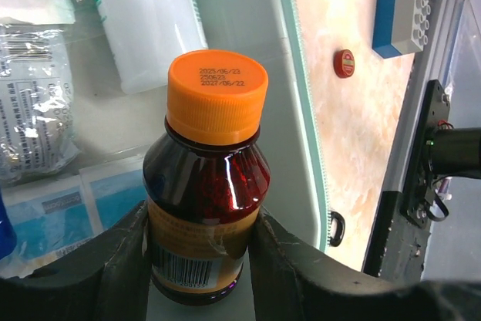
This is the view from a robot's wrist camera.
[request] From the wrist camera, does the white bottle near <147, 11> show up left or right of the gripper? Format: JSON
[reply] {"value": "left"}
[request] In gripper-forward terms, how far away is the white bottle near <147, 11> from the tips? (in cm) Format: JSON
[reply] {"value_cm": 5}
